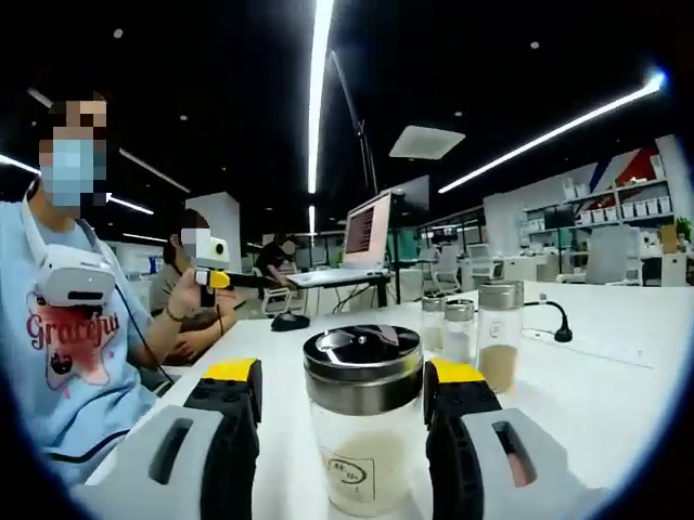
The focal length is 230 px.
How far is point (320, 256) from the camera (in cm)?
511.0
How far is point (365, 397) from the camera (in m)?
0.074
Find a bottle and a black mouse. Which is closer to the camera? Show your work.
Bottle: pixel (500, 320), depth ≈ 18.9 cm
Black mouse: pixel (285, 322), depth ≈ 54.8 cm
Compare the depths: 18.9 < 54.8
Closer: bottle
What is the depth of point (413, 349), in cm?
8.3
